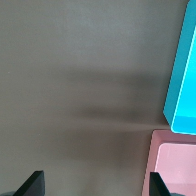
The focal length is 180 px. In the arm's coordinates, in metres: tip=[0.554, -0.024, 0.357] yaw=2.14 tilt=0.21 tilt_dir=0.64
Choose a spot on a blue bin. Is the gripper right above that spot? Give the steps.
Blue bin: pixel (178, 83)
Spot straight below the gripper: (103, 92)
Error right in the picture ≈ 0.182 m
Error up in the picture ≈ 0.036 m
Picture right, in the arm's axes = (cos(yaw), sin(yaw)) = (cos(2.14), sin(2.14)) = (-0.539, 0.842)
Picture up, in the arm's axes = (-sin(yaw), cos(yaw)) = (-0.842, -0.539)
Move = error right × picture right + error up × picture up = 0.182 × (-0.539, 0.842) + 0.036 × (-0.842, -0.539) = (-0.128, 0.134) m
New position = tip + move = (0.554, -0.024) + (-0.128, 0.134) = (0.426, 0.110) m
Distance to move = √((-0.128)² + 0.134²) = 0.185 m
Lined up (within 0.02 m)? 0.185 ≥ 0.02, so no
